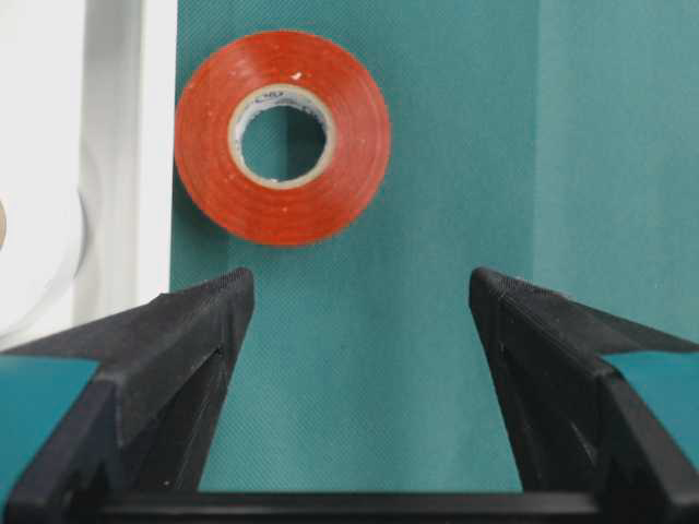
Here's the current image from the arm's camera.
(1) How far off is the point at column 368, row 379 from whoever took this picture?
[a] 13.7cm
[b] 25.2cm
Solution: b
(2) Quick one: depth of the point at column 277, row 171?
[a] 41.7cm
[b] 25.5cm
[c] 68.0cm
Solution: b
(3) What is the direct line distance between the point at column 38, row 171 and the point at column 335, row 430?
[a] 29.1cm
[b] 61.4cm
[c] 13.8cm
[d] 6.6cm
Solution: c
